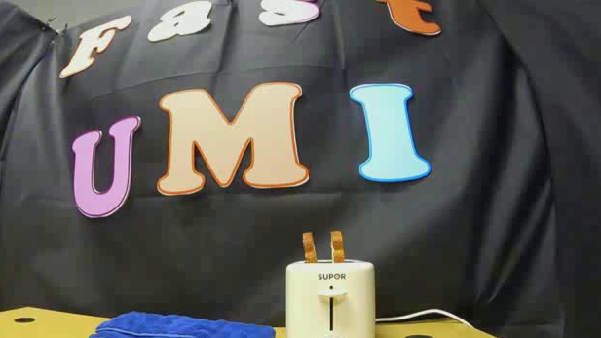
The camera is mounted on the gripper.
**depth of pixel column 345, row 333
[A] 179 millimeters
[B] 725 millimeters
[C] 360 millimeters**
C

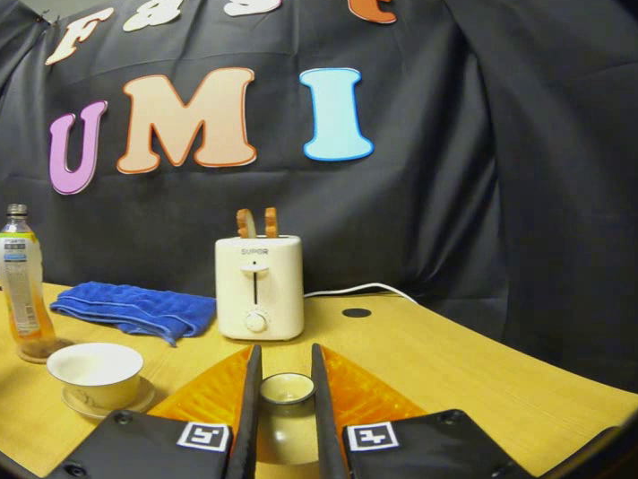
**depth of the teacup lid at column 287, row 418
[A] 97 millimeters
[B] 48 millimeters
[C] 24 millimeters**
A

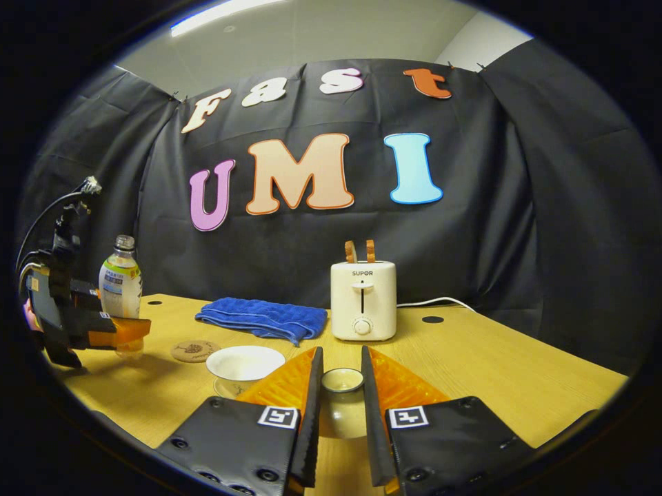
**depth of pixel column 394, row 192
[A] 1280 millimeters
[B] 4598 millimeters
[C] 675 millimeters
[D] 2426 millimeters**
C

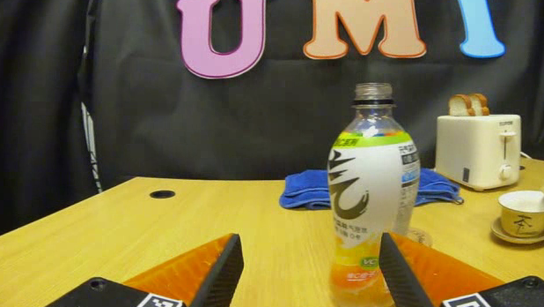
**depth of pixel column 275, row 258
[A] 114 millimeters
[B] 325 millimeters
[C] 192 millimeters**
B

